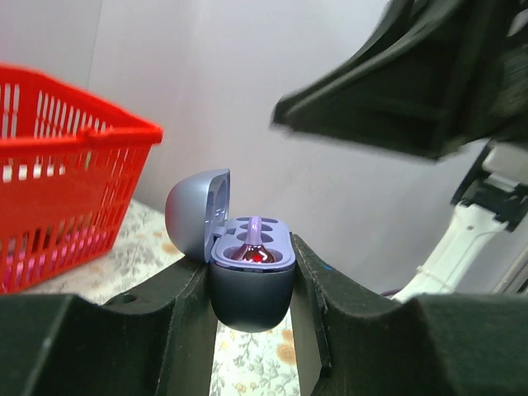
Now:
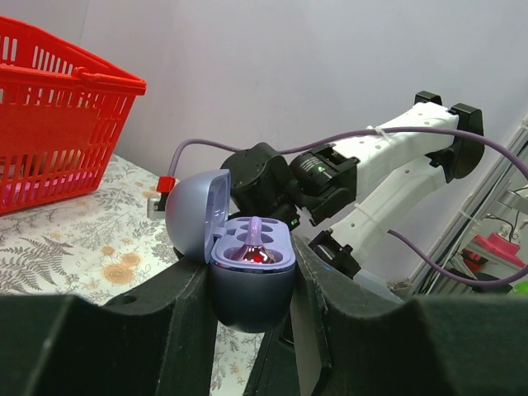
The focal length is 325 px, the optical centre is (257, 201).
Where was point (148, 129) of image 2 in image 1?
[164, 169]
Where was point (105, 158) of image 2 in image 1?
[118, 217]
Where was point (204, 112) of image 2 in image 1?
[224, 149]
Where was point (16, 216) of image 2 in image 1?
hidden
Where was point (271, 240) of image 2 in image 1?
moved
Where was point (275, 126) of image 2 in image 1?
[304, 162]
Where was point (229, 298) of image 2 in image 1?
on the gripper
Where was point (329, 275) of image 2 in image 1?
on the gripper
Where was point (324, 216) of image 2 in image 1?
hidden
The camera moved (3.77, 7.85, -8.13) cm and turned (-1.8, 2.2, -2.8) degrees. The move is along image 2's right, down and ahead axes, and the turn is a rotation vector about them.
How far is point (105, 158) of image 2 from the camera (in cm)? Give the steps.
Same point in image 1: (118, 217)
Lens distortion: small
Without the rotation = (118, 217) rotated by (1.8, -2.2, 2.8) degrees = (103, 200)
Disparity in y = 200 - 158 = 42 px
Pixels from centre = 200 - 201 = -1 px
Depth = (focal length * move down - pixels from centre * move ahead) / disparity = (325 * 7.85 - (-1) * (-8.13)) / 42 = (2551.25 - 8.13) / 42 = 2543.12 / 42 = 60.6 cm
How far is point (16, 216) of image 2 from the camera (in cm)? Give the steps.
Same point in image 1: hidden, so can't triangulate
Estimated depth ≈ 50.1 cm
